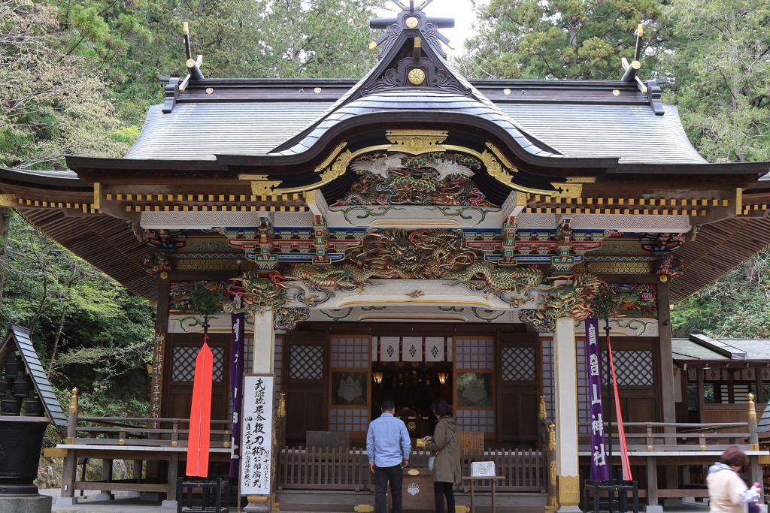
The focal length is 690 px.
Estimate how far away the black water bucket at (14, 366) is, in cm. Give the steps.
Opposite edges: (13, 352), (13, 380)
Actual size ≈ 30.7 cm
Apparent size = 380 - 352 = 28 px
Depth = focal length · actual size / apparent size = 690 · 30.7 / 28 = 756.5 cm
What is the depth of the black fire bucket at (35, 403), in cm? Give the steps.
Opposite edges: (33, 389), (33, 416)
Actual size ≈ 29.5 cm
Apparent size = 416 - 389 = 27 px
Depth = focal length · actual size / apparent size = 690 · 29.5 / 27 = 753.9 cm
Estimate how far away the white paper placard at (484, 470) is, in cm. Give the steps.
Opposite edges: (470, 469), (495, 468)
Actual size ≈ 27.9 cm
Apparent size = √((495 - 470)² + (469 - 468)²) = 25 px
Depth = focal length · actual size / apparent size = 690 · 27.9 / 25 = 770.0 cm
